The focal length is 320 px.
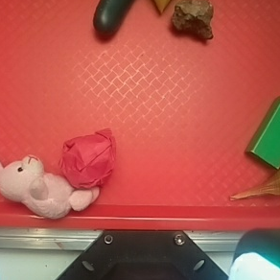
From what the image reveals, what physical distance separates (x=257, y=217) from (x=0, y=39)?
0.914ft

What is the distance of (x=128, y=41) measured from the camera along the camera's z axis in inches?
11.43

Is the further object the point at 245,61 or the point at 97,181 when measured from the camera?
the point at 245,61

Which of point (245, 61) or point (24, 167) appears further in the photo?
point (245, 61)

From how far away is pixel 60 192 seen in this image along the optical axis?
0.243 meters

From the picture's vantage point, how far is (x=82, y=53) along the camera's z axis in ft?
0.936

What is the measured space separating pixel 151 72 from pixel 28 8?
0.129 metres

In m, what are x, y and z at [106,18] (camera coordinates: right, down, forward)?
(-0.028, -0.105, 0.271)

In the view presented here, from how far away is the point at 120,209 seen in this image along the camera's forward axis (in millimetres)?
272

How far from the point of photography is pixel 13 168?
0.240m

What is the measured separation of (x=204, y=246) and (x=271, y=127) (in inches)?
4.68

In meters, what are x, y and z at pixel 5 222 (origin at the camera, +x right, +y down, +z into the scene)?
(-0.113, 0.069, 0.255)

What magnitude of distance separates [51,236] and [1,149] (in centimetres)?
8.9

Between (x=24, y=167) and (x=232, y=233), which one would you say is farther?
(x=232, y=233)

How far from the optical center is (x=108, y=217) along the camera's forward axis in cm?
26.3

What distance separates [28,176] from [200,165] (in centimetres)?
14.9

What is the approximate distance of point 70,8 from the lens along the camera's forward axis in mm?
287

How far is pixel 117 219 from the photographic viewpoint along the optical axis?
26.2 cm

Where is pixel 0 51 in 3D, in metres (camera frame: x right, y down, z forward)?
(-0.127, -0.082, 0.278)

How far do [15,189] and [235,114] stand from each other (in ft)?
0.660

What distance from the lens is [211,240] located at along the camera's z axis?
0.935ft
